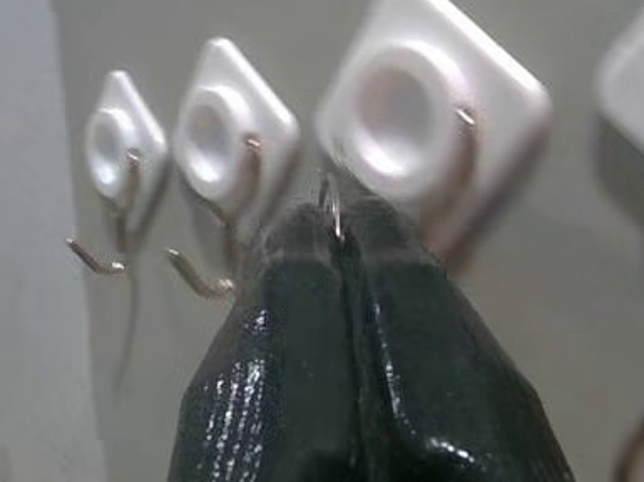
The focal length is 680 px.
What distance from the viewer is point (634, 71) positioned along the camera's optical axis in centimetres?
9.7

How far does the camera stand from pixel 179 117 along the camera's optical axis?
190mm

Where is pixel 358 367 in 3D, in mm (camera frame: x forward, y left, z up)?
(68, -4, -12)

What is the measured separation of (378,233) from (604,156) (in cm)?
4.0

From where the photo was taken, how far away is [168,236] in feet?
0.672

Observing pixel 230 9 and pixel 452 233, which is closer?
pixel 452 233

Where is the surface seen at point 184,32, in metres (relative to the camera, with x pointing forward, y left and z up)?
(0.184, 0.038, 0.058)

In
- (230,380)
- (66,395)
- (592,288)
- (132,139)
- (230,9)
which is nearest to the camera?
(230,380)

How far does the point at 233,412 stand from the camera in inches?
2.43

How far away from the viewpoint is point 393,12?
126 millimetres

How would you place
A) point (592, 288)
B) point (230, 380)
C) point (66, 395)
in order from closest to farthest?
point (230, 380) < point (592, 288) < point (66, 395)

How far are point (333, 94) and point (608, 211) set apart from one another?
0.060 meters

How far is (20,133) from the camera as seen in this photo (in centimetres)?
29.4

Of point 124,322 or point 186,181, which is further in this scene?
point 124,322

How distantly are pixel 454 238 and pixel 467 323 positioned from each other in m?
0.055

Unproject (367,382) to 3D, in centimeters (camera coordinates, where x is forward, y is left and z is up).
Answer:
(6.6, -0.4, -1.3)

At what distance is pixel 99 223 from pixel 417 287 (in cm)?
19.2

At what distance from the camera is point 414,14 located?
122 mm

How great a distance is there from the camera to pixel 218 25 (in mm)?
172

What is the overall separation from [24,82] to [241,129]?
0.169 m

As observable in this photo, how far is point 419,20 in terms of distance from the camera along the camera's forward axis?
12.1 cm

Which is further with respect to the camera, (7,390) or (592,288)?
(7,390)

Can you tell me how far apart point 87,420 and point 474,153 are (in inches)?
8.70
